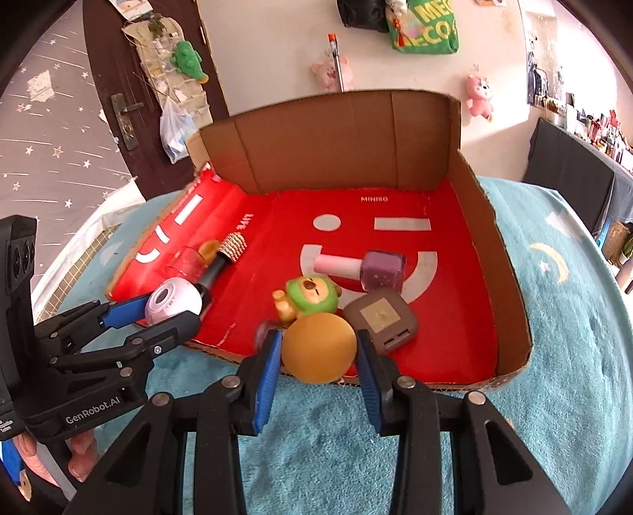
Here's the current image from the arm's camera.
Now determine: the brown square case @ (381,319) or the pink cap @ (338,266), which is farther from the camera? Answer: the pink cap
The gadget @ (171,297) is less than 20 centimeters from camera, true? Answer: yes
Quick one: depth of the amber round ball @ (318,349)? Answer: 10.8 centimeters
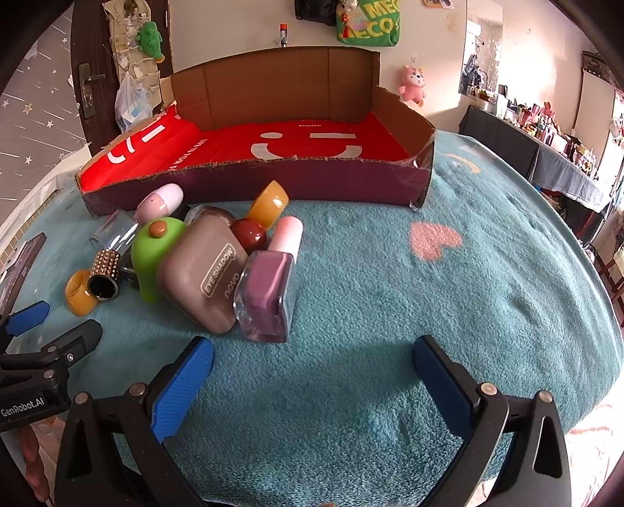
Now determine: the surface at (352,119) or the teal blanket @ (429,312), which is farther from the camera? Answer: the surface at (352,119)
The surface at (414,439) is less than 3 centimeters from camera, true? Answer: no
Quick one: depth of the cardboard box @ (309,177)? Answer: 16.4 centimeters
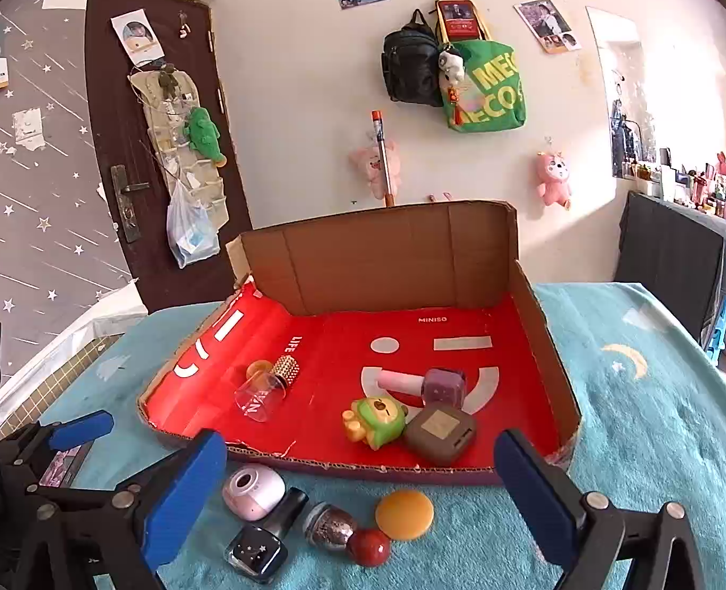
Now determine: the red ball @ (369,547) or the pink round case @ (253,491), which is farther from the camera? Answer: the pink round case
The pink-capped purple bottle @ (429,384) is less than 20 centimeters from camera, true? Answer: no
Quick one: depth of the glittery bottle @ (328,525)? Answer: 16.4 centimeters
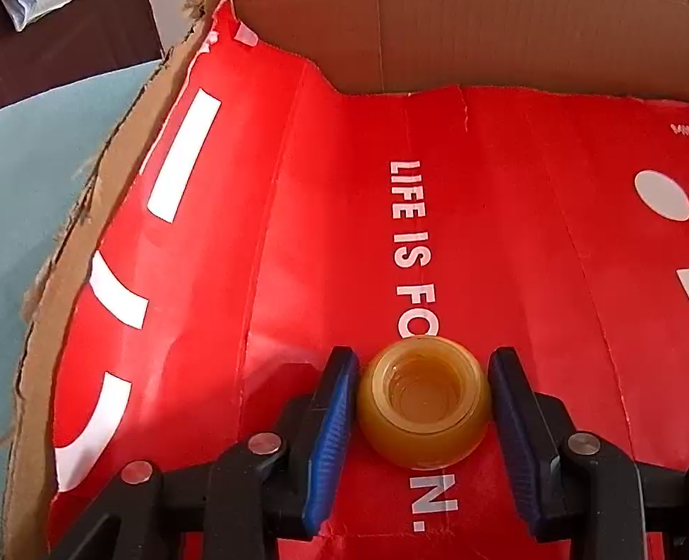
The surface at (128,427) is less than 20 centimeters from camera, true? Answer: yes
Quick one: depth of the amber jar @ (423,409)? Answer: 10.5 centimeters
